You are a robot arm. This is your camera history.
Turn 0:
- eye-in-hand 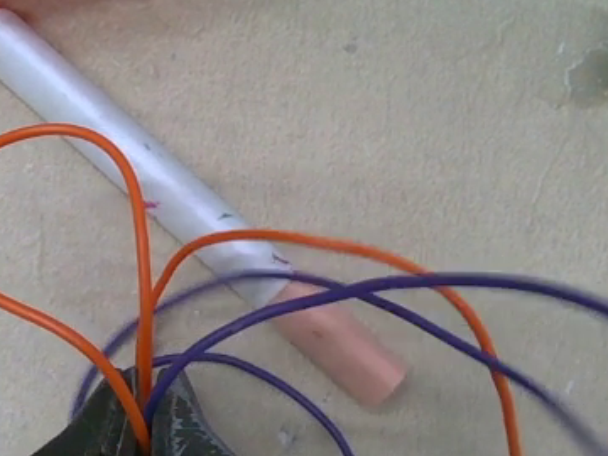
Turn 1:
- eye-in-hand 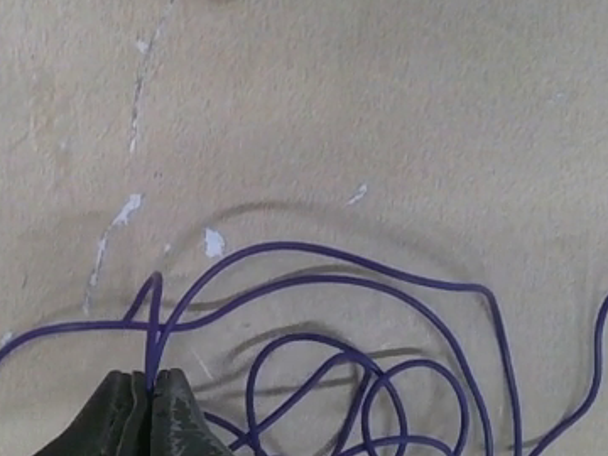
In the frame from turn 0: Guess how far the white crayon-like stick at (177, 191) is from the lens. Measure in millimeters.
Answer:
151 mm
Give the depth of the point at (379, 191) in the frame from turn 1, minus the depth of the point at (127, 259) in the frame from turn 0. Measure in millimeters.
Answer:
28 mm
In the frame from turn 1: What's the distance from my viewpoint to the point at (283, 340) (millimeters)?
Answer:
182 mm
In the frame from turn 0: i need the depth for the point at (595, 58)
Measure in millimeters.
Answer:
188 mm
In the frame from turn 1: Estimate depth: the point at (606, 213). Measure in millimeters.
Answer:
203 mm
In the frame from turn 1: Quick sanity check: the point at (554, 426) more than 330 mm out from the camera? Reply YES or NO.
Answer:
NO
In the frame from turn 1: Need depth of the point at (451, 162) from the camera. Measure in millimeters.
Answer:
187 mm
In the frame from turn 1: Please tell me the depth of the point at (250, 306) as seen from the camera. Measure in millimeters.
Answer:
178 mm
